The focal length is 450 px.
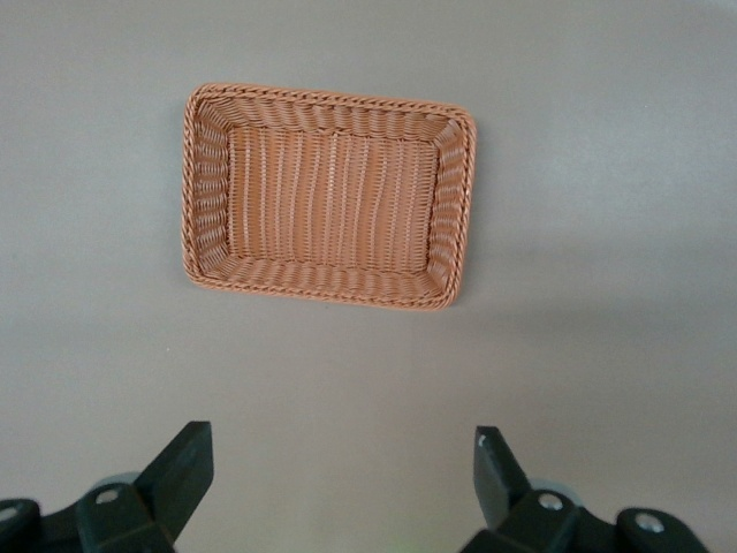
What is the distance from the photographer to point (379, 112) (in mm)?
533

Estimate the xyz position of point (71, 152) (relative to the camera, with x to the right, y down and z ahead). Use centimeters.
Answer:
(-40.4, -17.3, 59.5)

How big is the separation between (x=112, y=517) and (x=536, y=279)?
1.912 ft

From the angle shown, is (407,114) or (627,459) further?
(627,459)

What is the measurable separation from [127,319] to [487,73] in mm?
594

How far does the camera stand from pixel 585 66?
1.842ft

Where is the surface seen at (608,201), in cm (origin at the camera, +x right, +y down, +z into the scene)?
(31.3, -10.6, 58.7)

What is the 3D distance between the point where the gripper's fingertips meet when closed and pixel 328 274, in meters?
0.439

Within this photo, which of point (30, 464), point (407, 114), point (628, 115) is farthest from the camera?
point (30, 464)

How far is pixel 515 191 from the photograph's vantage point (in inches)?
23.17

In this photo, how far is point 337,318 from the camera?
2.042ft

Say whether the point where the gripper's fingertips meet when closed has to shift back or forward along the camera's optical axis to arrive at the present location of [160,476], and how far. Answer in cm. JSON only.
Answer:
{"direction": "back", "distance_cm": 4.7}

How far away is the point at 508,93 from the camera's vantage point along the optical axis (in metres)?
0.569

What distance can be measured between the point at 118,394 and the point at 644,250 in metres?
0.769

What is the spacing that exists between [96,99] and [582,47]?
0.632m

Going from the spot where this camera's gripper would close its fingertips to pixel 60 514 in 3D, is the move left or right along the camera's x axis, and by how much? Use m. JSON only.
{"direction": "left", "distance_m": 0.064}

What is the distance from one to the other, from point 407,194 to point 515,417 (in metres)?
0.353

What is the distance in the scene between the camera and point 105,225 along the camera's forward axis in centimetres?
61.0

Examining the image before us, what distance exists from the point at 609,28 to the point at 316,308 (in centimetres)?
52.0

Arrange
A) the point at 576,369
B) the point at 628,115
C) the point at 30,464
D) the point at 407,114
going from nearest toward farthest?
the point at 407,114
the point at 628,115
the point at 576,369
the point at 30,464

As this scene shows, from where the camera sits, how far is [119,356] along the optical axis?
640 mm

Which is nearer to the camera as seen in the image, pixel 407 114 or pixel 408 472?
pixel 407 114

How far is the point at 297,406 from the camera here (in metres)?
0.645

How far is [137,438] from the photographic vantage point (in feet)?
2.165

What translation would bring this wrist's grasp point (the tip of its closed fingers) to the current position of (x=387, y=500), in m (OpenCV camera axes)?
(0.033, 0.266, 0.500)

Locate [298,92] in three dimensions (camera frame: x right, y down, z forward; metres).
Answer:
(-0.086, -0.221, 0.521)
